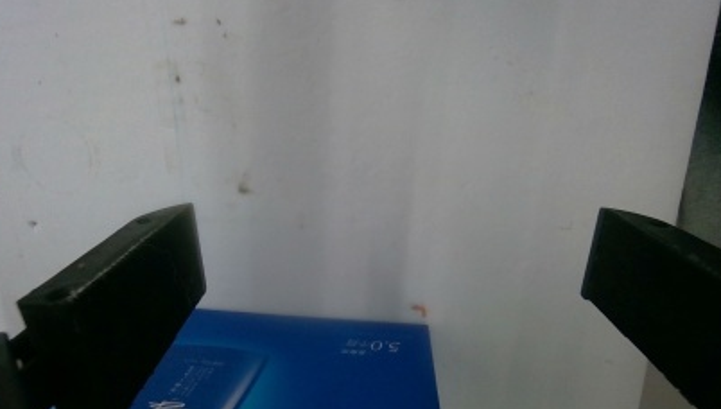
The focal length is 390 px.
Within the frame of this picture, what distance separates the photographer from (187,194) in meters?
0.247

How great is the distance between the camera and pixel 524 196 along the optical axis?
231 mm

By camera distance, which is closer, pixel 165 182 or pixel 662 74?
pixel 662 74

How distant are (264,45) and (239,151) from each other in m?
0.064

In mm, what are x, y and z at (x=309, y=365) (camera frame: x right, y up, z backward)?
(-28, -87, -211)

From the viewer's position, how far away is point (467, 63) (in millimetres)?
216

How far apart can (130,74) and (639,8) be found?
0.939 feet

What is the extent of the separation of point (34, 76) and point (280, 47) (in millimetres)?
157

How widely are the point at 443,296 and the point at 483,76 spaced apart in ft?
0.444

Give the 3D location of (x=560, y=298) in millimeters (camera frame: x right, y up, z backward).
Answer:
(125, -59, -245)

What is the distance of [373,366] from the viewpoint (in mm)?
211

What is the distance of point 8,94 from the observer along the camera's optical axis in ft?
0.789

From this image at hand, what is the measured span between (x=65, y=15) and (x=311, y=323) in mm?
238

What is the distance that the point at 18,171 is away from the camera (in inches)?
9.95

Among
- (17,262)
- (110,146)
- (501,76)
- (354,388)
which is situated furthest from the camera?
(17,262)

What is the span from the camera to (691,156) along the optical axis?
0.220 meters

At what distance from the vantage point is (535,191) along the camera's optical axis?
23.0 centimetres

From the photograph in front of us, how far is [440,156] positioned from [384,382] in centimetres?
12.8

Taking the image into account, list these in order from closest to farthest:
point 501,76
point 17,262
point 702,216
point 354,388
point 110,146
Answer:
point 354,388
point 501,76
point 110,146
point 17,262
point 702,216

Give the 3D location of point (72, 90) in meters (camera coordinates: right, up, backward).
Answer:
(-0.179, 0.071, -0.237)

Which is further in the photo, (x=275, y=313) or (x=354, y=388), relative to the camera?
(x=275, y=313)

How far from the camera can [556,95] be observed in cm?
21.6

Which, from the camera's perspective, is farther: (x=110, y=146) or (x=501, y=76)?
(x=110, y=146)
